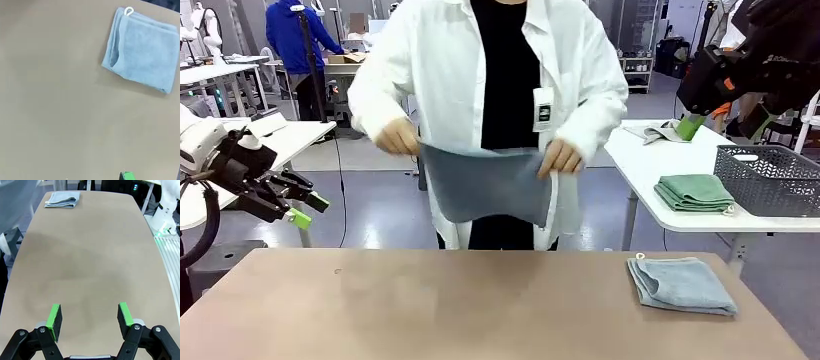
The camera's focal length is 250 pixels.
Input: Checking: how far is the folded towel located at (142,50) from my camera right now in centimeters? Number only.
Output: 60.0
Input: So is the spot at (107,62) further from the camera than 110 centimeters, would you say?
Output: no
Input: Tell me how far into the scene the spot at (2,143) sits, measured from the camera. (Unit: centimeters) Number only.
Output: 54.9
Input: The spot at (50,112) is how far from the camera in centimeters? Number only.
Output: 57.1
